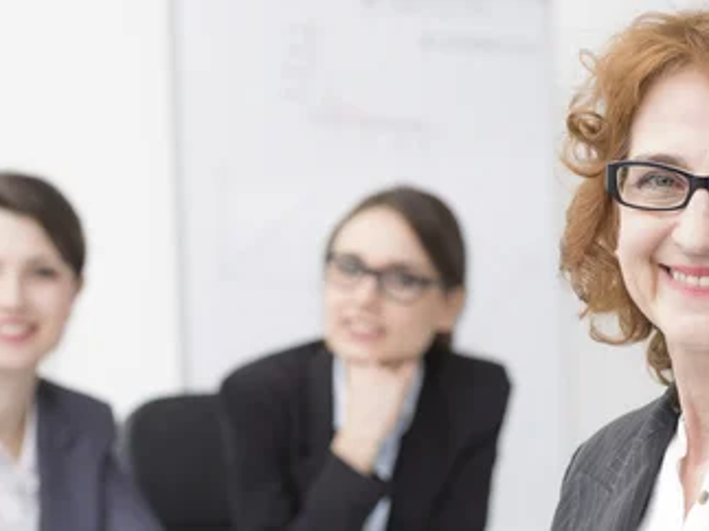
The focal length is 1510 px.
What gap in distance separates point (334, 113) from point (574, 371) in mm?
1068

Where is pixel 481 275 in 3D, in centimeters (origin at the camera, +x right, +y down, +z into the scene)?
(33, 3, 393)

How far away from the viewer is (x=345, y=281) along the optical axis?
134 inches

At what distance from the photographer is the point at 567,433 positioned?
399 cm

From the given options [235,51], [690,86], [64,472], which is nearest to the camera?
[690,86]

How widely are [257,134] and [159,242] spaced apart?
52cm

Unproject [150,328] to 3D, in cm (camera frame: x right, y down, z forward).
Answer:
(-54, 17, 408)

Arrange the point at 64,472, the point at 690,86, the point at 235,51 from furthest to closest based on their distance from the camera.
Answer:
the point at 235,51
the point at 64,472
the point at 690,86

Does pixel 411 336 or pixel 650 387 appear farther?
pixel 650 387

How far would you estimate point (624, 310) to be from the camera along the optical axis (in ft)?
5.23

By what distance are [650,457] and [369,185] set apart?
93.2 inches

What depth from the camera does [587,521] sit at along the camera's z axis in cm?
156

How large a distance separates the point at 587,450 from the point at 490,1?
248cm

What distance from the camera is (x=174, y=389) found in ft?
13.3

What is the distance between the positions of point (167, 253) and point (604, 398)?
1310mm

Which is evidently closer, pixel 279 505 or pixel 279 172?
pixel 279 505

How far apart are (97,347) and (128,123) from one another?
602 millimetres

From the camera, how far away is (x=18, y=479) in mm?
2934

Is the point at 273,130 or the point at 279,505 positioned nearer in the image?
the point at 279,505

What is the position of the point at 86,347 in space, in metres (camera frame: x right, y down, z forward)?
(-0.71, 0.22, 4.06)

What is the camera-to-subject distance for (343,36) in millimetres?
3818

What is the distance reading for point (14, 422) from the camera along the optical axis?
2.98 metres

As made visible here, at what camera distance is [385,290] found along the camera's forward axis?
330 cm
